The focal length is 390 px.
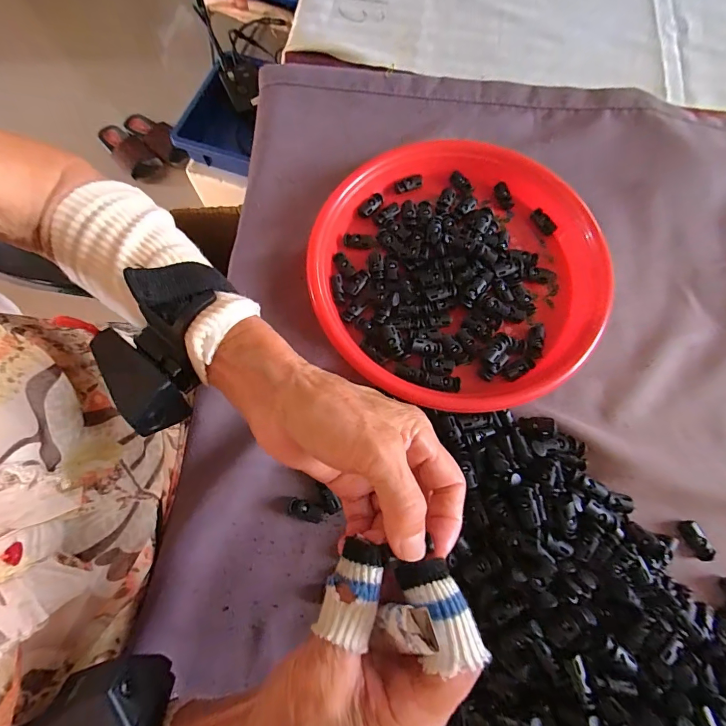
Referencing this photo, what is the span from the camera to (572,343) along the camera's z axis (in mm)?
328

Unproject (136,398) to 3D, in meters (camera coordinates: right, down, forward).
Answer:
(-0.121, 0.019, 0.210)

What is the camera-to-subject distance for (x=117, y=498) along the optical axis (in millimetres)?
260

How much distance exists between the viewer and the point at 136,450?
0.278 m

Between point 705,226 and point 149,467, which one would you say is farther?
point 705,226

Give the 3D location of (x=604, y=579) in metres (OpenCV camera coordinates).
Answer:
(0.163, 0.147, 0.266)

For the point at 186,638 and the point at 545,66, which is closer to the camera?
the point at 186,638

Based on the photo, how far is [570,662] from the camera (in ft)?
0.796

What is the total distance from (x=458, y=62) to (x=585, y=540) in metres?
0.495

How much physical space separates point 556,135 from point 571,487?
344 millimetres

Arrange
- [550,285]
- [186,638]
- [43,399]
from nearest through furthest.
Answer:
1. [43,399]
2. [186,638]
3. [550,285]

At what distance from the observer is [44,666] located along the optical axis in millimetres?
231

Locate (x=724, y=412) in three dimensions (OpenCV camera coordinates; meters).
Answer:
(0.301, 0.041, 0.328)

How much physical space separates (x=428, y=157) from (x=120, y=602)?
0.442m

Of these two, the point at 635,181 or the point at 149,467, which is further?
the point at 635,181

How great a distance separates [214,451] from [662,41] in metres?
0.652

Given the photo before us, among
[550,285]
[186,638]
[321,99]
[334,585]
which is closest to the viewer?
[334,585]

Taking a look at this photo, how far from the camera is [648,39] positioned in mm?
452

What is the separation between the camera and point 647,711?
0.234m

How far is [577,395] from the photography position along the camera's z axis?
0.331 meters

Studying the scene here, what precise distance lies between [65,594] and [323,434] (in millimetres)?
178

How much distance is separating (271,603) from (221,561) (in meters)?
0.049

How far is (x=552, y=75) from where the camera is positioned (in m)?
0.444
